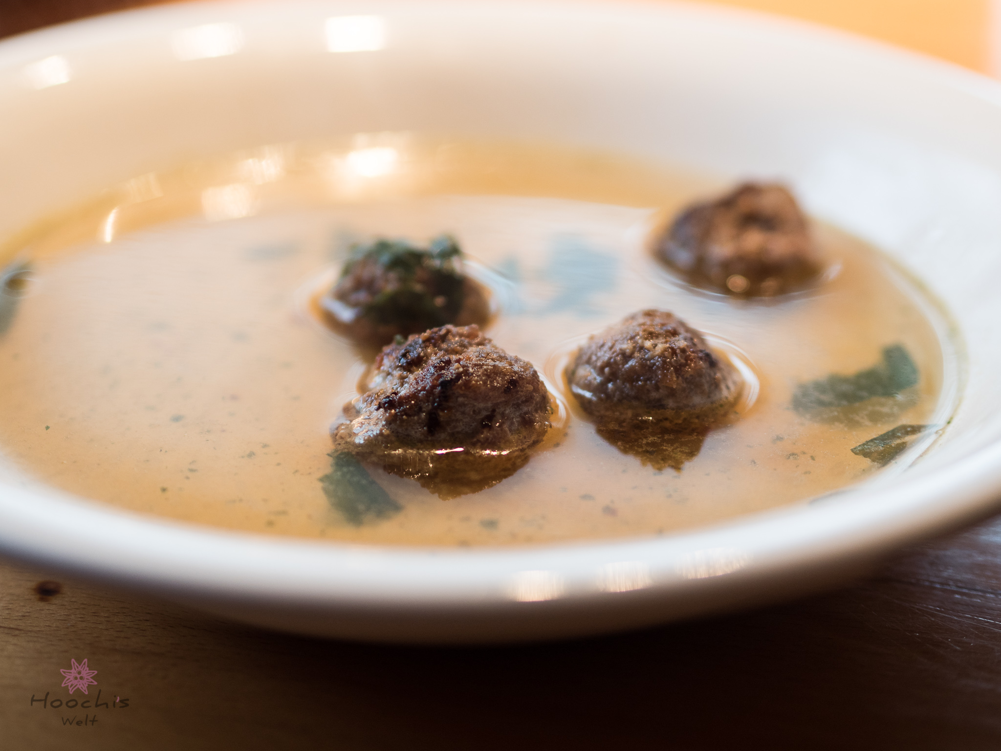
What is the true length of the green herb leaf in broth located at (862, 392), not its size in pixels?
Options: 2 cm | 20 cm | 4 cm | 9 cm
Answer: 2 cm
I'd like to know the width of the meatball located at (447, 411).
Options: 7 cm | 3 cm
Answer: 3 cm
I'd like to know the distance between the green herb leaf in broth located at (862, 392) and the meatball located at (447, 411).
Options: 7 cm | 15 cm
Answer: 7 cm
